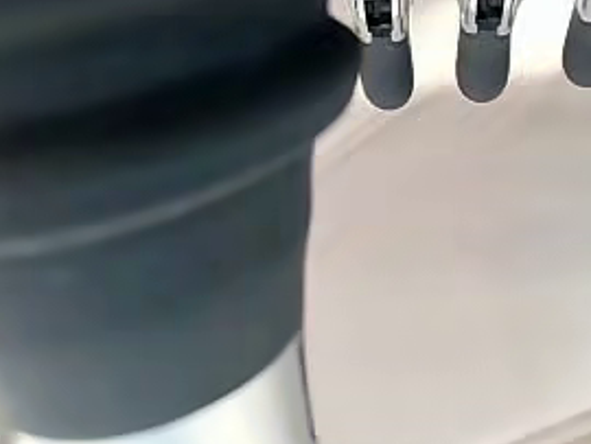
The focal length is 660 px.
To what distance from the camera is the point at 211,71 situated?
6.0cm

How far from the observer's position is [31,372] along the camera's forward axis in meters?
0.07

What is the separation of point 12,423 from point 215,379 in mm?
23

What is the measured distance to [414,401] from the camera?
371 mm

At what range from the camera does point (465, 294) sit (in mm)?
349

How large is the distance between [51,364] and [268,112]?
0.106 feet

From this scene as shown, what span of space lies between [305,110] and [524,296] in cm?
30.0

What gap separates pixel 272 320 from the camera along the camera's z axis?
3.01 inches

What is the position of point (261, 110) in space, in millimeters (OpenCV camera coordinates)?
(-3, -10, 62)

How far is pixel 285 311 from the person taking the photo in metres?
0.08

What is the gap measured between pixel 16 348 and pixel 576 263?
316 millimetres

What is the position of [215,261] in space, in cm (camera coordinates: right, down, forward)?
(-0.7, 0.4, 6.8)

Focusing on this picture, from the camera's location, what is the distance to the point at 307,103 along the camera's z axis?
6.5 cm

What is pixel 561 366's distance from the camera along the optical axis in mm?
322

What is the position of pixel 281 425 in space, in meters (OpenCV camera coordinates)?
(-0.001, 0.024, 0.085)

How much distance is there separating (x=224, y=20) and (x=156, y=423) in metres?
0.04

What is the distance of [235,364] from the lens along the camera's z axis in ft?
0.25
